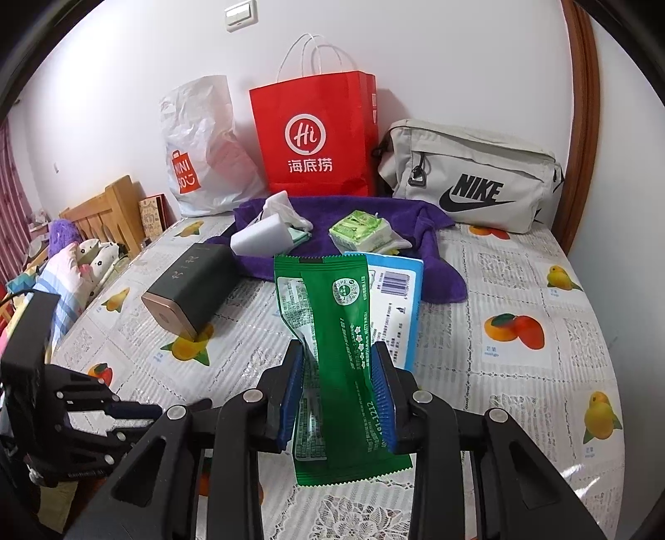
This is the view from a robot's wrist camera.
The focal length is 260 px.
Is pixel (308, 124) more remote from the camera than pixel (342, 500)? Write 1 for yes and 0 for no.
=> 1
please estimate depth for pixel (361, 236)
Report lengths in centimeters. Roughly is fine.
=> 31 centimetres
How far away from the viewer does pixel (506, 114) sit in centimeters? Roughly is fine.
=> 38 centimetres
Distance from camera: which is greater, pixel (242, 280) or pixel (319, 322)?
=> Pixel (242, 280)
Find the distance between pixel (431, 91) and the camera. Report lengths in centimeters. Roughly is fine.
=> 40 centimetres
